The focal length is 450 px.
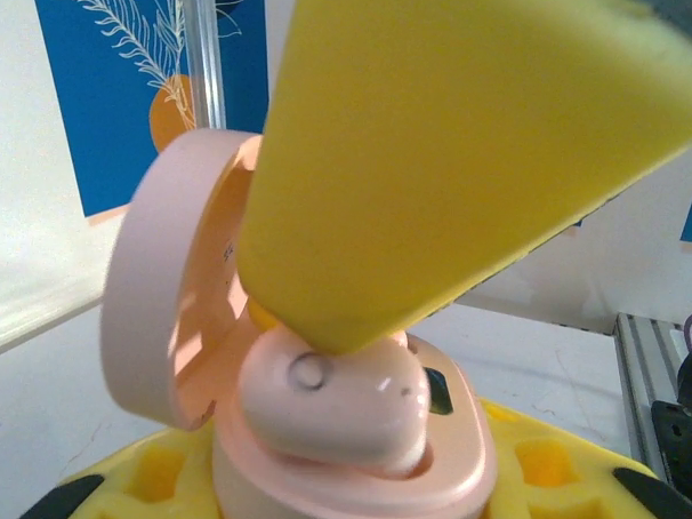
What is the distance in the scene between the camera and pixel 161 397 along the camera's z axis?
2.99 inches

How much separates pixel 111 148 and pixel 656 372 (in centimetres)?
80.8

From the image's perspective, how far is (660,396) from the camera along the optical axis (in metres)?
0.50

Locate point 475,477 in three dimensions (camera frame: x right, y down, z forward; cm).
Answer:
(1.9, 3.2, 6.6)

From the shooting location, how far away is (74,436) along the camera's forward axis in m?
0.44

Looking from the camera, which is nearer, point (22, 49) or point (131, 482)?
point (131, 482)

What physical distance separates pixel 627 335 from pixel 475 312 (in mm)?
205

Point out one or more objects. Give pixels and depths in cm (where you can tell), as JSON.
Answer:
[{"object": "lid", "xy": [168, 303], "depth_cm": 7.2}, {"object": "peach-pink earbud", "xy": [326, 406]}, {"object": "peach-pink charging case", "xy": [361, 479], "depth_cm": 6.2}]

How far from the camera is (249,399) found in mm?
62

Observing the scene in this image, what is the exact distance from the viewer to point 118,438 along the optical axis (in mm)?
437

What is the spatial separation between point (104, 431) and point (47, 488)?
0.218 feet

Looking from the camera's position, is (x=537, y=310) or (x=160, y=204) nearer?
(x=160, y=204)

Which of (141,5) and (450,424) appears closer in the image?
(450,424)

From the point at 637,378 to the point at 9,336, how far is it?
2.594ft

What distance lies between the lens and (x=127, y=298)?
72mm

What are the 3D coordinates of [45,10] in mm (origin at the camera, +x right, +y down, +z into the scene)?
(-377, -312, 558)

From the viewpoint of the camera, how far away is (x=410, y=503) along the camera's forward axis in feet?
0.20

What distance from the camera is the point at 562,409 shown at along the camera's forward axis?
0.48m
